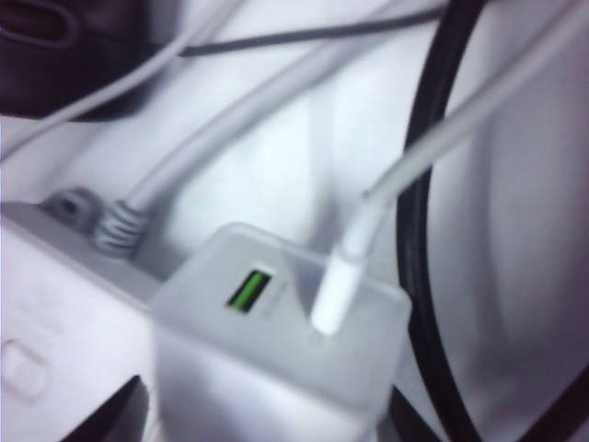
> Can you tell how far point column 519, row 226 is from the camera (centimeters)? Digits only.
12
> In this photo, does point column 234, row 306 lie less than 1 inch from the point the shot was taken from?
nope
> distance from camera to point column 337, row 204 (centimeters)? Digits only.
13
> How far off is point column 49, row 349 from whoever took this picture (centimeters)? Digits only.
13
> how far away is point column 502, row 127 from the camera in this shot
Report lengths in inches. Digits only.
5
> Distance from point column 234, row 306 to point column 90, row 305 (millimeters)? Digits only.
66
